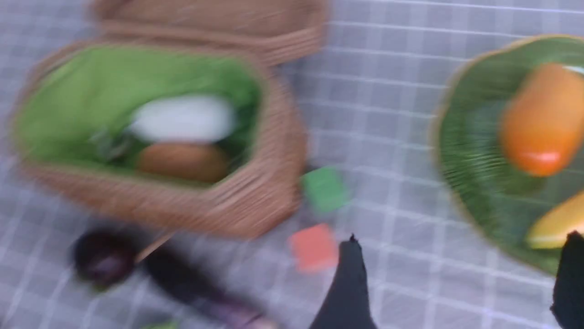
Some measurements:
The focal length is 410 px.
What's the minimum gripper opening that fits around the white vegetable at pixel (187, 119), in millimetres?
48 mm
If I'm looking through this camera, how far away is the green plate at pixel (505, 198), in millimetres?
406 mm
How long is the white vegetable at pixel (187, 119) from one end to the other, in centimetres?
10.4 cm
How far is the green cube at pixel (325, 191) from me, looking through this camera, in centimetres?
42.5 cm
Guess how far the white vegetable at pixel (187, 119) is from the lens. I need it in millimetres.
419 mm
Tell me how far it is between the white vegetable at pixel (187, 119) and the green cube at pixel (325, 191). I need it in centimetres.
15.8 cm
